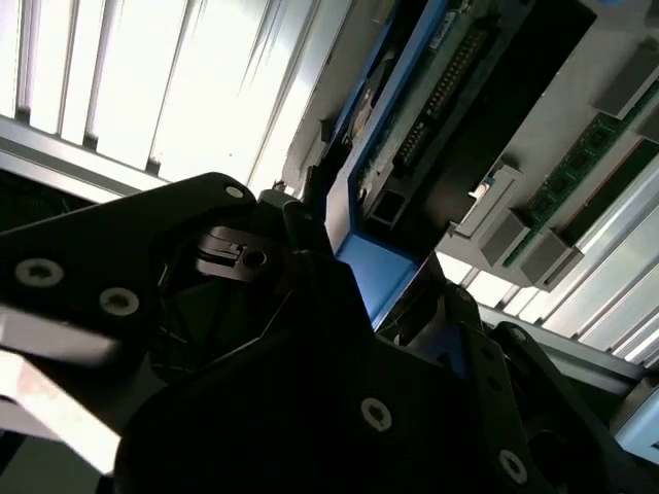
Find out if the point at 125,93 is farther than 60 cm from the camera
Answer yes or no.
No
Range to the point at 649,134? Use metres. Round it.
About 0.23 m
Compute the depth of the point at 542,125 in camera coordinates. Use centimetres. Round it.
About 24 cm
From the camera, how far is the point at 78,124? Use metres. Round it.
About 0.25 m
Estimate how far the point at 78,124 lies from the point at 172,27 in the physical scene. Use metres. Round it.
About 0.09 m
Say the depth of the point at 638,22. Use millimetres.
About 215 mm
